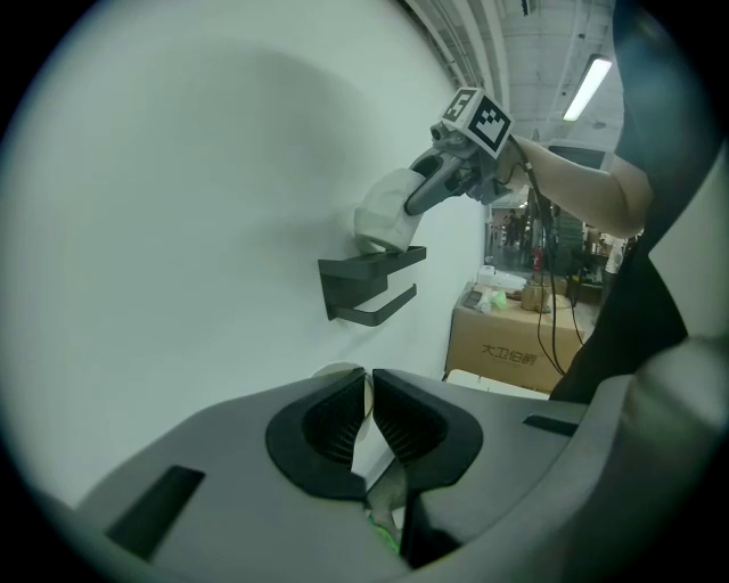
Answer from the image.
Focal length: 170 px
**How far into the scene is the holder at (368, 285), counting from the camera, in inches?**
approximately 13.2 in

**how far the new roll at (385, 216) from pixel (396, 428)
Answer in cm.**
approximately 23.6 cm

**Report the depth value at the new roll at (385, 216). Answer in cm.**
approximately 23.1 cm

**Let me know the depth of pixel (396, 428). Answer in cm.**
approximately 8.1 cm

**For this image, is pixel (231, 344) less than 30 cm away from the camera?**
yes

